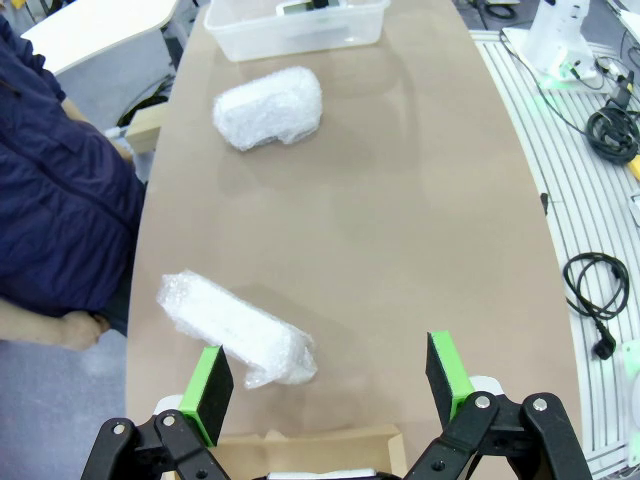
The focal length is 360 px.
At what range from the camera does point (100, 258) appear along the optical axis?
555 millimetres

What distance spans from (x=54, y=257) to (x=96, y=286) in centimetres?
11.5

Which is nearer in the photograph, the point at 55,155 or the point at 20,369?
the point at 55,155

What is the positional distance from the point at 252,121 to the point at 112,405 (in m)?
1.556

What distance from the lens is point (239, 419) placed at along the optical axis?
15.58 inches

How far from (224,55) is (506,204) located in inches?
23.01

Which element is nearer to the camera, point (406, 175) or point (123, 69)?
point (406, 175)

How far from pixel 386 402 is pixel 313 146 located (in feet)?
1.205

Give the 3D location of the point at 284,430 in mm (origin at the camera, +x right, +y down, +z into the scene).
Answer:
(-46, 216, 387)

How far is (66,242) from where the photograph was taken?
19.00 inches

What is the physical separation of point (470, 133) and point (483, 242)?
0.593ft

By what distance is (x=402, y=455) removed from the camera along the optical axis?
11.31 inches

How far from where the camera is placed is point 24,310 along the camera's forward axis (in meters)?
0.471

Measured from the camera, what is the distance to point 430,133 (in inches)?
20.30

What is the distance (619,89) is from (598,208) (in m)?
0.391

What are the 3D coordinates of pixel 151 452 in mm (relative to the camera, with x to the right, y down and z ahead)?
(-51, 61, 87)

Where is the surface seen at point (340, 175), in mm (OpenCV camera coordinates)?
(24, -99, 504)

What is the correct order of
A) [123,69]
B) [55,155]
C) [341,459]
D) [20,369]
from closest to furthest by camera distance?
[341,459], [55,155], [20,369], [123,69]

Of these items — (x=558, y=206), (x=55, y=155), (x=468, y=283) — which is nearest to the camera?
(x=468, y=283)

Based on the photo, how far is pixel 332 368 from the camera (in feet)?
1.341

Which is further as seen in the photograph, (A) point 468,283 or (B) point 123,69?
(B) point 123,69

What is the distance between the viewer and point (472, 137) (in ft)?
1.659

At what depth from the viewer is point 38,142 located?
0.419 m
